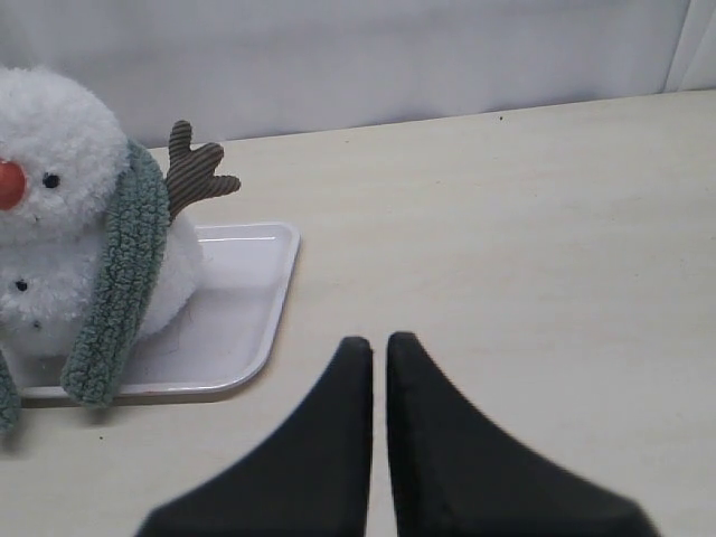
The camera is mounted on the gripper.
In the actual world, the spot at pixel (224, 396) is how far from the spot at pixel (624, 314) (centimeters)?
Approx. 27.1 centimetres
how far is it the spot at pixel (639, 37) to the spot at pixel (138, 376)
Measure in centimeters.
Approx. 63.5 centimetres
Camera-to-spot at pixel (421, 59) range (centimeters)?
Approx. 65.4 centimetres
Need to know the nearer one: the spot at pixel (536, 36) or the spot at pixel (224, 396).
The spot at pixel (224, 396)
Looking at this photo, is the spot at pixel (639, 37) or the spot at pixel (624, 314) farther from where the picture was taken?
The spot at pixel (639, 37)
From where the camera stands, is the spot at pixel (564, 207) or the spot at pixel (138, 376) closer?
The spot at pixel (138, 376)
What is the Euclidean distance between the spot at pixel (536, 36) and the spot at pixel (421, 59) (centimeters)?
Approx. 13.3 centimetres
